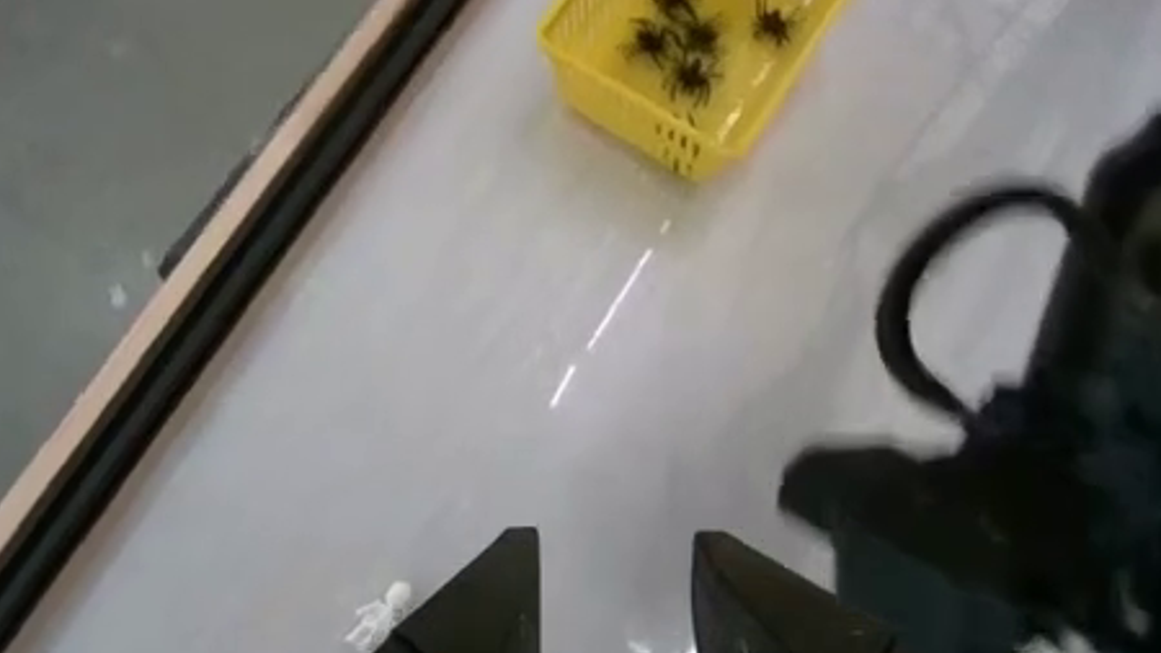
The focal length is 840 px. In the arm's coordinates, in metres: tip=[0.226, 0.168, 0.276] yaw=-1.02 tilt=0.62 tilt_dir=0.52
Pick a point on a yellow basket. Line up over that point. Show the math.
Yellow basket: at (695, 138)
Going straight down, the gripper lands at: (556, 631)
Gap right in the image ≈ 0.063 m
Gap up in the image ≈ 0.219 m
Image right, in the arm's axes = (cos(yaw), sin(yaw)) = (cos(-1.02), sin(-1.02)) = (0.523, -0.852)
Image up, in the arm's axes = (-sin(yaw), cos(yaw)) = (0.852, 0.523)
Move = gap right × image right + gap up × image up = 0.063 × (0.523, -0.852) + 0.219 × (0.852, 0.523) = (0.220, 0.061) m
New position = tip + move = (0.226, 0.168) + (0.220, 0.061) = (0.446, 0.229) m
Length of the move = √(0.220² + 0.061²) = 0.228 m
Lined up before the move (within 0.02 m)? 0.228 ≥ 0.02, so no
